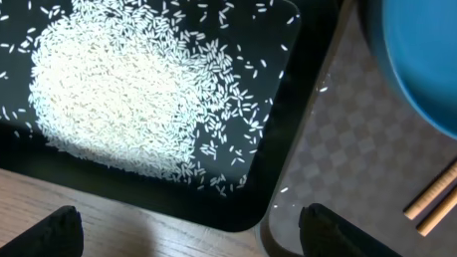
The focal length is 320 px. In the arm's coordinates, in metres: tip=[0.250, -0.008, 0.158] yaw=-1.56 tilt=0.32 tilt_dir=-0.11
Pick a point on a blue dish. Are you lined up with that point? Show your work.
Blue dish: at (441, 17)
Where the gripper would land: (179, 120)
Gap right in the picture ≈ 0.206 m
Gap up in the picture ≈ 0.084 m
Picture right, in the arm's axes = (cos(yaw), sin(yaw)) = (cos(-1.56), sin(-1.56)) = (0.011, -1.000)
Picture up, in the arm's axes = (-sin(yaw), cos(yaw)) = (1.000, 0.011)
Move = gap right × picture right + gap up × picture up = 0.206 × (0.011, -1.000) + 0.084 × (1.000, 0.011) = (0.086, -0.205) m
Goal = tip + move = (0.250, -0.008) + (0.086, -0.205) = (0.336, -0.213) m
Length of the move = √(0.086² + (-0.205)²) = 0.222 m
Lined up (within 0.02 m)? 0.222 ≥ 0.02, so no
